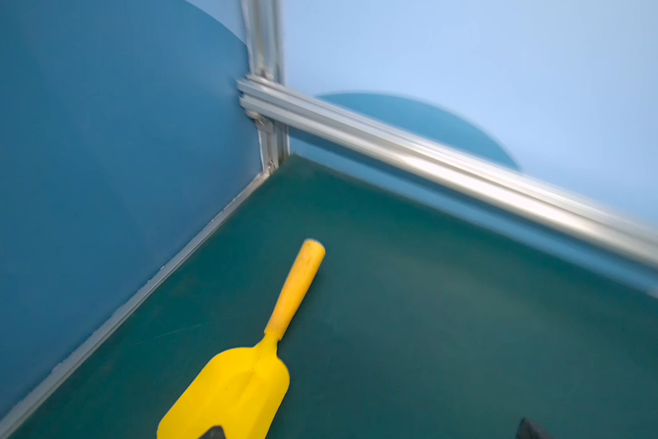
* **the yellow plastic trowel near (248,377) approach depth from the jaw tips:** 4.2 inches
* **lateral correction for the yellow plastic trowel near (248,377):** Left
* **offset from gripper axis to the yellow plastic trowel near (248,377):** 3.7 inches left; 3.6 inches down
